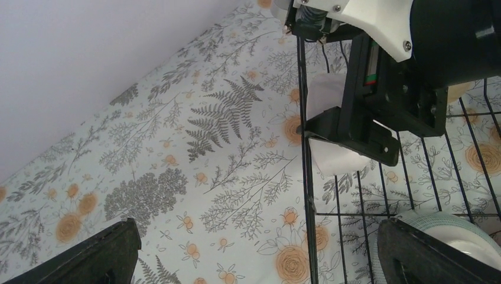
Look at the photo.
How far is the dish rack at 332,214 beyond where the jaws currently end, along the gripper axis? 172 mm in the pointing direction.
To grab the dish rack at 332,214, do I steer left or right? For the dish rack at 332,214, it's right.
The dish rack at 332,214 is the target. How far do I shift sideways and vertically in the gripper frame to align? Move 94 mm right and 139 mm down.
